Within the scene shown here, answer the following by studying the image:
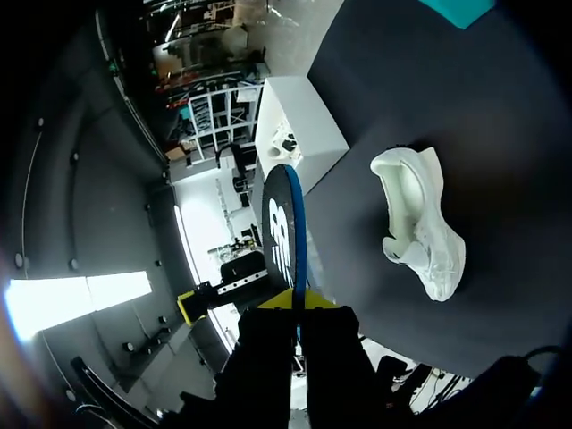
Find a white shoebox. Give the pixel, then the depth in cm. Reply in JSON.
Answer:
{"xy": [298, 135], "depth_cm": 40.7}

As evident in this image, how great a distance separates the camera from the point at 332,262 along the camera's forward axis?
77.6 centimetres

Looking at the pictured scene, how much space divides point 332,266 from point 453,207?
1.960 ft

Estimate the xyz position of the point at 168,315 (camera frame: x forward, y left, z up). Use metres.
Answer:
(3.095, 2.986, -2.191)

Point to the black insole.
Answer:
(281, 231)

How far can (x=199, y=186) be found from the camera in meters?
4.37

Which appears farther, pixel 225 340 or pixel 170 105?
pixel 225 340

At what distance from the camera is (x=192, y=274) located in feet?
13.19

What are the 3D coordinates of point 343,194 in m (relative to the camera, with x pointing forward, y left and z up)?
(0.552, -0.133, 0.077)

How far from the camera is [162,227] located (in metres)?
3.92

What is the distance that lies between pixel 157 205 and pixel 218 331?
3.69m

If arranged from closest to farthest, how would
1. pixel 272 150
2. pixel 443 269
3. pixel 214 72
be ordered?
1. pixel 443 269
2. pixel 272 150
3. pixel 214 72

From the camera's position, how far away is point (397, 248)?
0.764ft

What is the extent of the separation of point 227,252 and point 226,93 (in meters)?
2.94

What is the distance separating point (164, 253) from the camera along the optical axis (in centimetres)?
384.3

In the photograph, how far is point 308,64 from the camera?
1558 mm

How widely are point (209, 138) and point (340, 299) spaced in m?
4.65

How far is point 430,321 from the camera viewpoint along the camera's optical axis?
331 millimetres

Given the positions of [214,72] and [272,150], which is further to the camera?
[214,72]
